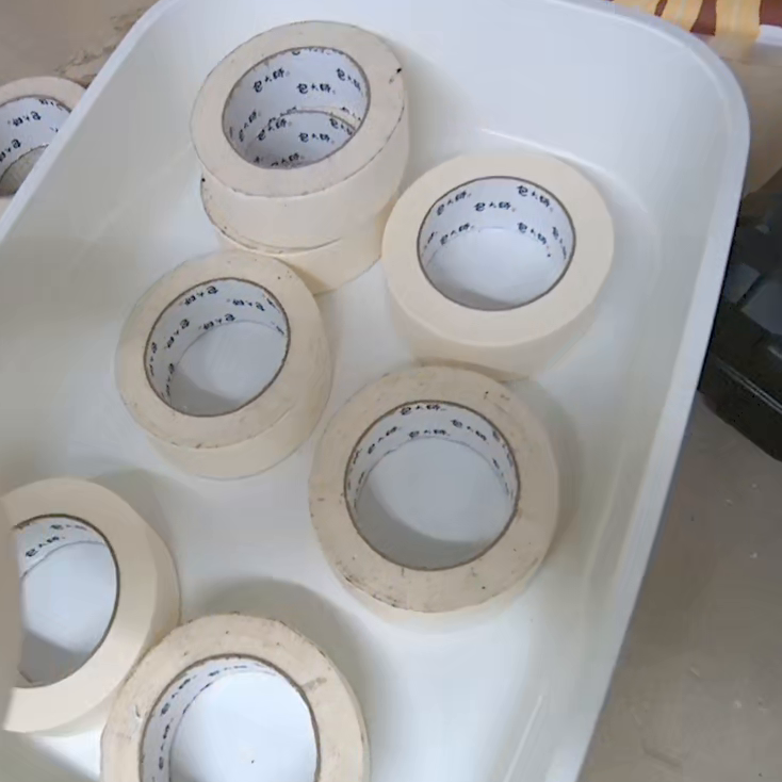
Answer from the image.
Edge to edge, how wide is the top cream-beige masking tape roll at (303, 124)?
A: 113 millimetres
B: 166 millimetres
A
